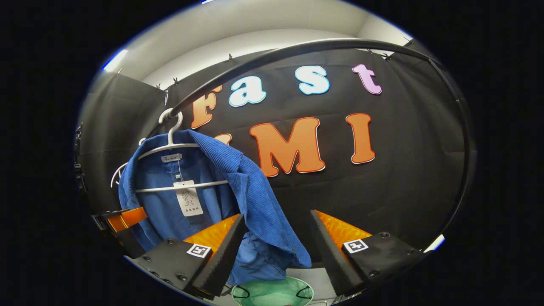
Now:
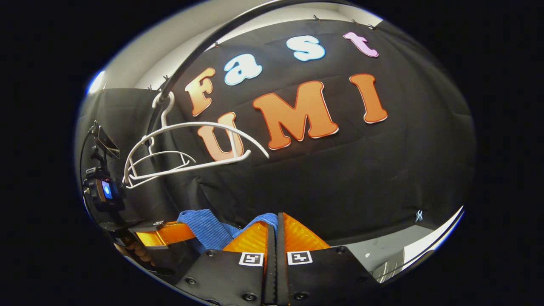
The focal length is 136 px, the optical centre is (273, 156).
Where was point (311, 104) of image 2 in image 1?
[304, 140]
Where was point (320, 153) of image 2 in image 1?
[304, 186]
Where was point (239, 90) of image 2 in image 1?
[240, 113]
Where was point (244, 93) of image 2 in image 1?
[244, 117]
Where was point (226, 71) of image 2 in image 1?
[232, 90]
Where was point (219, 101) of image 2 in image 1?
[219, 119]
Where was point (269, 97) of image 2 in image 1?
[266, 127]
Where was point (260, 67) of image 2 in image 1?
[264, 93]
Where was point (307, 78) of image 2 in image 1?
[305, 113]
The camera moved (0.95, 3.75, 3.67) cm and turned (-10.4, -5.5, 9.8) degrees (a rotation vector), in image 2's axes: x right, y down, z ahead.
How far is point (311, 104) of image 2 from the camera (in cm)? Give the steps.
Match in image 1: (304, 140)
Lens distortion: too large to triangulate
Depth by eye ≈ 58.7 cm
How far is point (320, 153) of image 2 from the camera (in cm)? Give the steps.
Match in image 1: (304, 186)
Lens distortion: too large to triangulate
Depth by eye ≈ 65.6 cm
